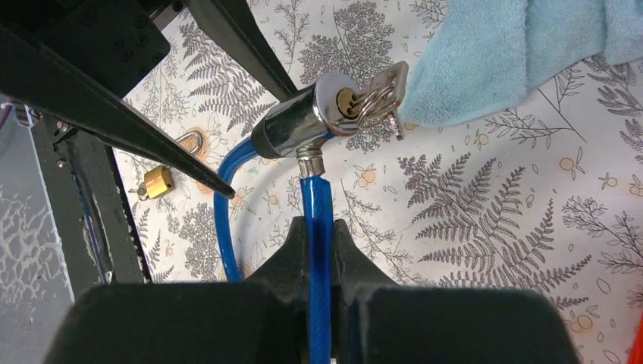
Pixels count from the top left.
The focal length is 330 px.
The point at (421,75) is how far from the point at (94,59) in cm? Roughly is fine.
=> 20
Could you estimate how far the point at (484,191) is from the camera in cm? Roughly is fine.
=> 24
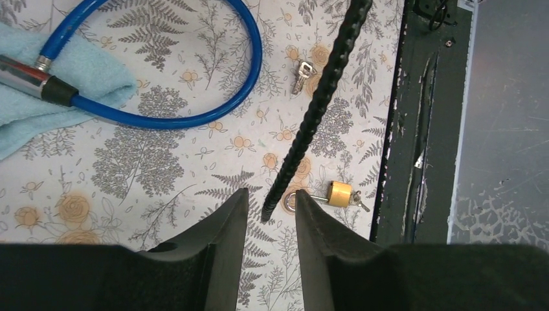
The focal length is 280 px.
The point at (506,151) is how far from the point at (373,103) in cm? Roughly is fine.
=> 25
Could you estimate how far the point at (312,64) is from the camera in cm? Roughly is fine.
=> 36
